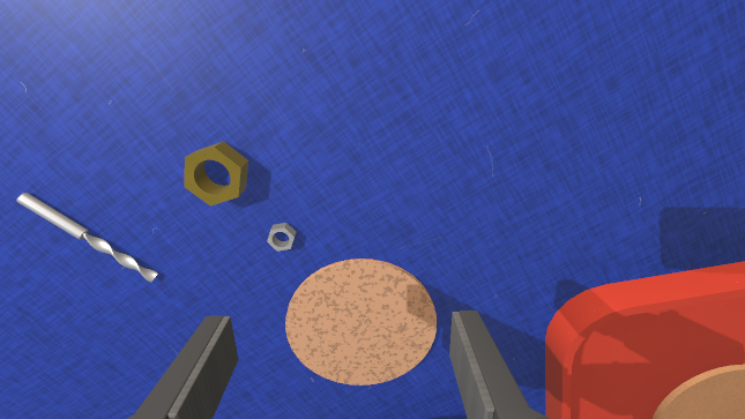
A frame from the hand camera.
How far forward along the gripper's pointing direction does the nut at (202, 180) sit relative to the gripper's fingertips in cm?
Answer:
8.2 cm
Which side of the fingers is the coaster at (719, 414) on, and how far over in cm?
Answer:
right 24.4 cm
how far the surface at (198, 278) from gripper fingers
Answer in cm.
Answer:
13.0 cm
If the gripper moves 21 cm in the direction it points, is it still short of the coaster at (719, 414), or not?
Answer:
no
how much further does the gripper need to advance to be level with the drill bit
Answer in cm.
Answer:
8.2 cm
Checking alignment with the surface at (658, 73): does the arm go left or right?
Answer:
right
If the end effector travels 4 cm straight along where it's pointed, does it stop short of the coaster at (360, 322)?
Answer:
yes
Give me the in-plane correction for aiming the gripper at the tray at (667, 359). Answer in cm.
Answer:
right 19.8 cm, down 9.5 cm
